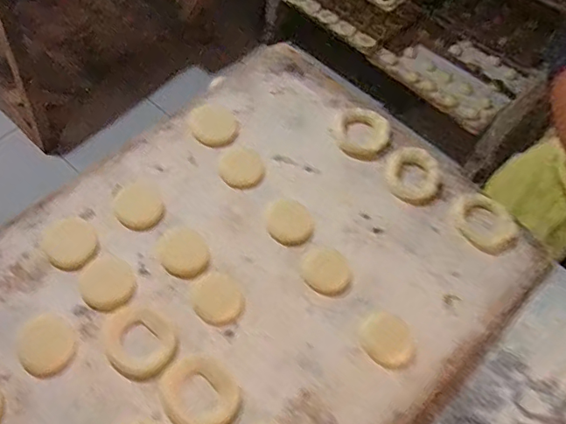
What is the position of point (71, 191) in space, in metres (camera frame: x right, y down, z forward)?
(-0.245, -0.024, 0.543)

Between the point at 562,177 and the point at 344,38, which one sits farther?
the point at 344,38

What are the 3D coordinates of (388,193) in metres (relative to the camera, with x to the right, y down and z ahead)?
(0.117, -0.021, 0.626)

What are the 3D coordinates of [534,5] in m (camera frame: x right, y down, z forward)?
(0.768, -0.654, 1.806)

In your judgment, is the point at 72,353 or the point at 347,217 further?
the point at 347,217

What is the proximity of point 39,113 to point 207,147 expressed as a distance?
133.6 centimetres

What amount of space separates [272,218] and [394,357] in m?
0.188

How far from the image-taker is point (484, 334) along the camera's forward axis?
564 millimetres

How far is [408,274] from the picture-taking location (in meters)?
0.577

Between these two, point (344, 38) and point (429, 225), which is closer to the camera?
point (429, 225)

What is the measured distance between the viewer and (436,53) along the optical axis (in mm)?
1876

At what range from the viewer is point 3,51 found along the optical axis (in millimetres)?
1527

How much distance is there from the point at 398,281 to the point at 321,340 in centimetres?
11.0

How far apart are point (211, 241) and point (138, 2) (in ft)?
5.515

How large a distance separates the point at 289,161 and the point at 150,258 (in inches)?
8.23

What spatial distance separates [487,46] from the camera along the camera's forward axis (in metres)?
1.857

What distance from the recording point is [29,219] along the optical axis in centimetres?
51.4

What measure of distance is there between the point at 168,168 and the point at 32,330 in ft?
0.777

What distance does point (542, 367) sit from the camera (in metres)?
0.578

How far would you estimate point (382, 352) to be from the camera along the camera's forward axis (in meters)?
0.526

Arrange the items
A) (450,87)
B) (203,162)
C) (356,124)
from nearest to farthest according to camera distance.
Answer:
(203,162)
(356,124)
(450,87)

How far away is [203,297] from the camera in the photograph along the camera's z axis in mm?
513

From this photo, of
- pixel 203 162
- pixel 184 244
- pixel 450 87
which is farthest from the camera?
pixel 450 87
